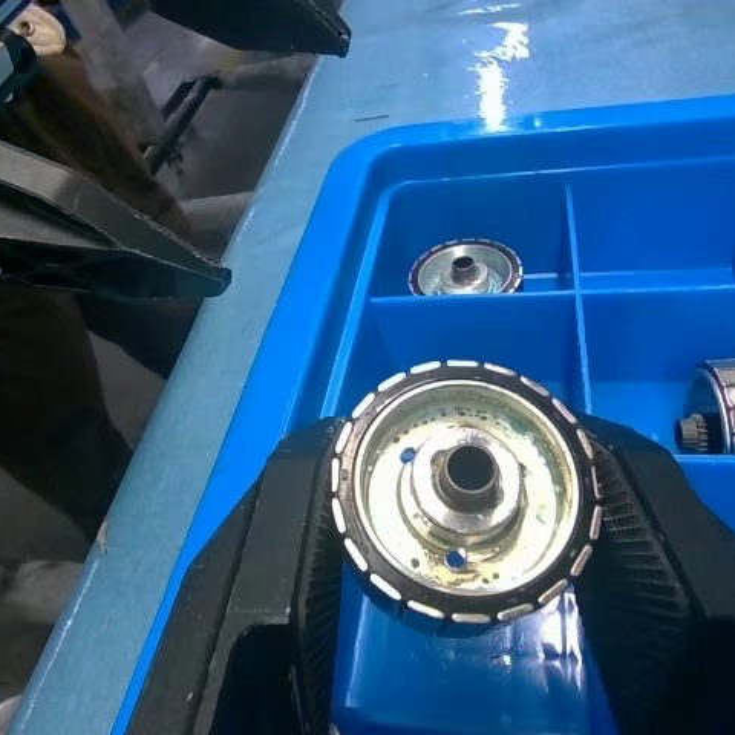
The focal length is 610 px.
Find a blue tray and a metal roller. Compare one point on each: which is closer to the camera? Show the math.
Blue tray: pixel (581, 184), depth ~ 18.2 cm
Metal roller: pixel (466, 509), depth ~ 7.9 cm
Compare the depths: 7.9 < 18.2
Closer: metal roller
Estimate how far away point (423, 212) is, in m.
0.197
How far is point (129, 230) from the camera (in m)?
0.103
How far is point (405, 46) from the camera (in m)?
0.403
